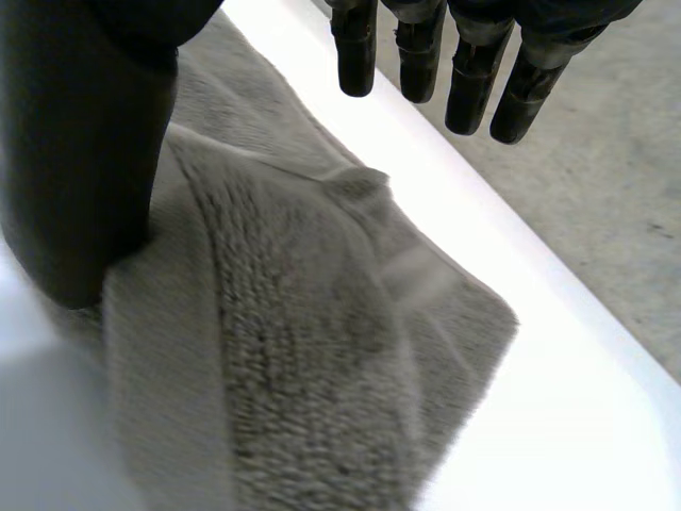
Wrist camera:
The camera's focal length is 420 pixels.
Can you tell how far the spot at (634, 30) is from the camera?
0.493 meters

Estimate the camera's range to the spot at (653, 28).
0.483 meters

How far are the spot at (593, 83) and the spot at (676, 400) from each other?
0.386 meters

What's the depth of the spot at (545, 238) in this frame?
0.581 meters

